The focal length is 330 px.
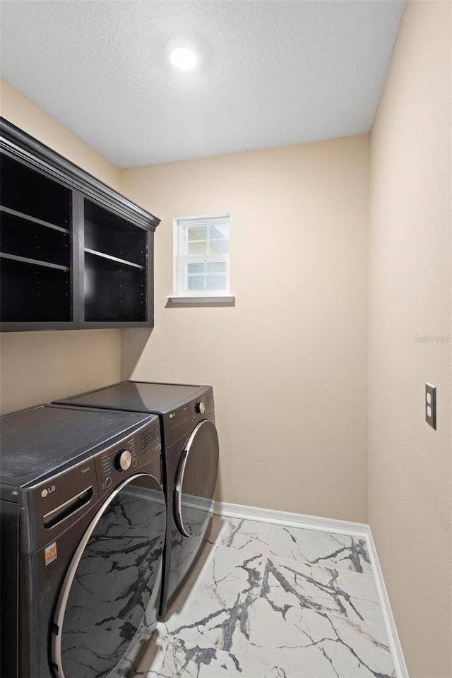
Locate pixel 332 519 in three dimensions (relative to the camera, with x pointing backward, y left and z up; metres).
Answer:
(-2.21, -0.71, -1.21)

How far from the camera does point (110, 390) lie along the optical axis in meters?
2.17

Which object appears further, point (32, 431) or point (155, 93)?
point (155, 93)

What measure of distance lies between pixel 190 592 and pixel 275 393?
1.22m

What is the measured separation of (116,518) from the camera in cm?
108

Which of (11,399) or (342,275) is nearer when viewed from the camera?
(11,399)

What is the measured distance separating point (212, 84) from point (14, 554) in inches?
81.5

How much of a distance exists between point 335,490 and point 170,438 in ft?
4.31

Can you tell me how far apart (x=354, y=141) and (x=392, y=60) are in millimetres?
626

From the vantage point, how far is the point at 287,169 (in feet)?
7.35

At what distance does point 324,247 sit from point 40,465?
197 centimetres

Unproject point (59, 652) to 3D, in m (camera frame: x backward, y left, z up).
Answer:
(-0.86, 0.43, -0.82)

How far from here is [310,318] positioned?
222 cm

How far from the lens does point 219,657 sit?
1363mm

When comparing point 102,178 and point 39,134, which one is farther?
point 102,178

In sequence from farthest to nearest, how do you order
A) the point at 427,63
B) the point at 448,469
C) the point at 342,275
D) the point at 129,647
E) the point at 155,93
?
the point at 342,275 → the point at 155,93 → the point at 129,647 → the point at 427,63 → the point at 448,469

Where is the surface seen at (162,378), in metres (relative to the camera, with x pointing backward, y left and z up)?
(-2.53, 0.49, -0.31)

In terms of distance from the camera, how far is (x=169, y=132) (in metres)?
2.11

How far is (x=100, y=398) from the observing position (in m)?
1.92

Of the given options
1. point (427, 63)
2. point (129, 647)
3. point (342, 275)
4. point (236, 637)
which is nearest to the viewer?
point (427, 63)

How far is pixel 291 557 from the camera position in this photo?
1950 mm

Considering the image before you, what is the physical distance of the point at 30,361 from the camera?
179cm

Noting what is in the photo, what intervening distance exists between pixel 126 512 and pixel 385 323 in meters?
1.40
